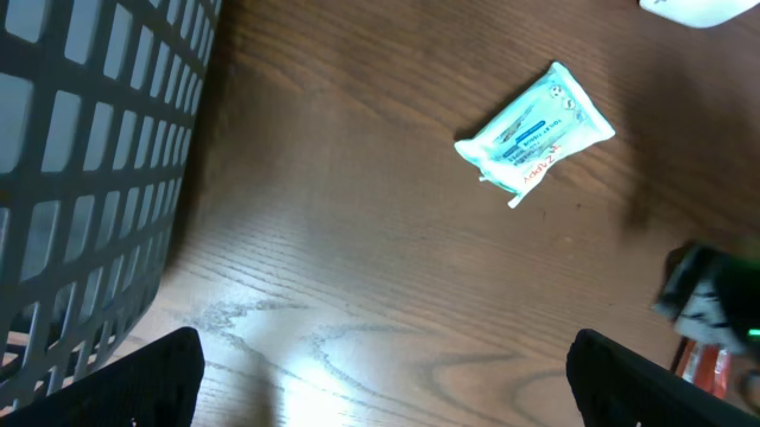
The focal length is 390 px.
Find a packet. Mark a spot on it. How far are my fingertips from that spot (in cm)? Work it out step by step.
Where the fingertips would meet: at (378, 350), depth: about 9.5 cm
Packet: at (550, 123), depth: about 34.1 cm
Ahead = object depth - fingertip depth = 34.1 - 9.5 = 24.6 cm
Right of the fingertips: about 15.0 cm
Down from the fingertips: about -11.4 cm
Distance = sqrt(ahead^2 + right^2 + down^2) = sqrt(24.6^2 + 15.0^2 + (-11.4)^2) = 31.0 cm
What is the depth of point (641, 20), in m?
0.381
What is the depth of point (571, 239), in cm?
39.5
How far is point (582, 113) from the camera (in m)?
0.345
